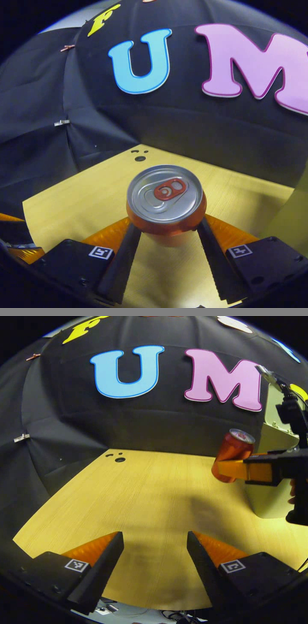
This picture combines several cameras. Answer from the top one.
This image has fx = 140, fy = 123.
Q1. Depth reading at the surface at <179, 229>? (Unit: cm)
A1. 8.8 centimetres

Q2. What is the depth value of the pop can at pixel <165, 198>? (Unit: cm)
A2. 9.3 centimetres

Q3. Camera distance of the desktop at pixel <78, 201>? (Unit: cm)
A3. 48.5 centimetres

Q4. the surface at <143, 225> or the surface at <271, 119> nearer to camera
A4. The surface at <143, 225>

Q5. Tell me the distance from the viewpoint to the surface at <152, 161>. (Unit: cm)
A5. 67.3 centimetres

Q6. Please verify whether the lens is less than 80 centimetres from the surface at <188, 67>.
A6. Yep

